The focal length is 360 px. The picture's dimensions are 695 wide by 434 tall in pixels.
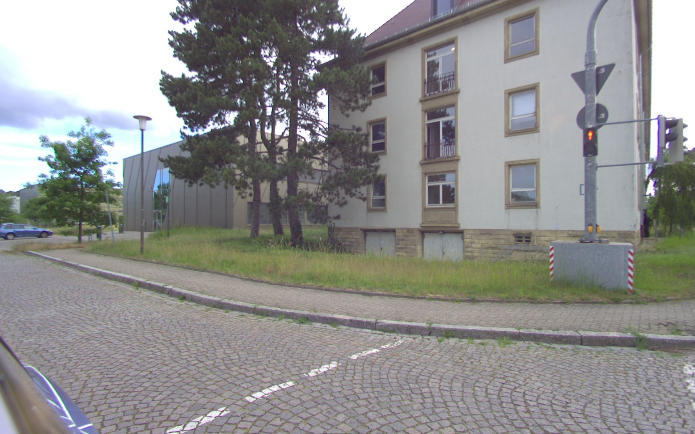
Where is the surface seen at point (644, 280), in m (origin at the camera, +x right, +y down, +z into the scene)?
(6.11, 1.27, 7.30)

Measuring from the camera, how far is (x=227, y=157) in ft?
53.0

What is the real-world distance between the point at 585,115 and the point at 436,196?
14.4 m

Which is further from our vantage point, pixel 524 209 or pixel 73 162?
pixel 73 162

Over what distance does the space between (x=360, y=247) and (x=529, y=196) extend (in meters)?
10.2

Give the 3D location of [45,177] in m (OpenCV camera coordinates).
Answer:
(-16.67, -2.11, 20.28)

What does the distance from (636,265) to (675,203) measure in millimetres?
29238

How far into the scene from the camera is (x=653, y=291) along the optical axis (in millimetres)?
6853

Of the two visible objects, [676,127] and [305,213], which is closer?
[676,127]

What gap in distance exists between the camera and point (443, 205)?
1982 centimetres

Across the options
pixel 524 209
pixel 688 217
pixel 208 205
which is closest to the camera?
pixel 524 209

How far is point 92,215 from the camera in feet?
71.3

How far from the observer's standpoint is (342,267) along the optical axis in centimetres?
872

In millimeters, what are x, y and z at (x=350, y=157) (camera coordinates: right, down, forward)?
(407, -2727, 17355)

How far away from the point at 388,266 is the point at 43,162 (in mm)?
23701

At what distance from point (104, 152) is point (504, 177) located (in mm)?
23086

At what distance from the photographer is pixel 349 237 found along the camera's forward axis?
2386cm

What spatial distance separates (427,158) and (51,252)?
2077 centimetres

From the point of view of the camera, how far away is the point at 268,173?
15.4 m

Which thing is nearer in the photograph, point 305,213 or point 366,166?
point 305,213

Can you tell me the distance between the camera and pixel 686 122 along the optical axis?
6954 millimetres

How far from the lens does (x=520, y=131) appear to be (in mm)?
17098

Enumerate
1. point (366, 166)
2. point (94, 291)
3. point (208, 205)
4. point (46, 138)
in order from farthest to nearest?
point (208, 205) > point (46, 138) > point (366, 166) > point (94, 291)
